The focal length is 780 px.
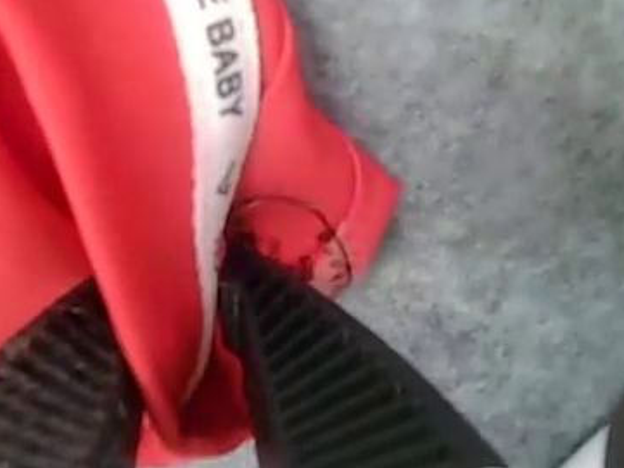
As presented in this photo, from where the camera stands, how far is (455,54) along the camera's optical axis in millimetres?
104

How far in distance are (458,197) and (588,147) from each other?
1.9 centimetres

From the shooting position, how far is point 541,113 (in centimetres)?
10.8

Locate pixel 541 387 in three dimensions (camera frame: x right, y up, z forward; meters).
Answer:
(0.038, -0.025, 0.134)

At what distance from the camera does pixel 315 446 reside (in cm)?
9.1

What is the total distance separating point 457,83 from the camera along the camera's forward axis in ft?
0.348

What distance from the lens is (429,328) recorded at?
127 mm

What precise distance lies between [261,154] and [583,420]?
74 mm

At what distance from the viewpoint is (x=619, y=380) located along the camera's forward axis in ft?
0.435

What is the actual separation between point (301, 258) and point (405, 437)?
0.033m

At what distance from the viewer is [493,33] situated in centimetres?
10.2

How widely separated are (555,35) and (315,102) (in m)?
0.033

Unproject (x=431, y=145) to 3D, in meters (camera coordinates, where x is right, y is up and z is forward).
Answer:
(0.017, 0.013, 0.111)

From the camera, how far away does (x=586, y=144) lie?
0.364 feet

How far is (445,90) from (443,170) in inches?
0.48

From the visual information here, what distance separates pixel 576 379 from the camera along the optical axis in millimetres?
132

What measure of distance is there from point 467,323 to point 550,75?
42 millimetres

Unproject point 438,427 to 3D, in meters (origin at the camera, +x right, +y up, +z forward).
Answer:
(0.015, -0.022, 0.094)
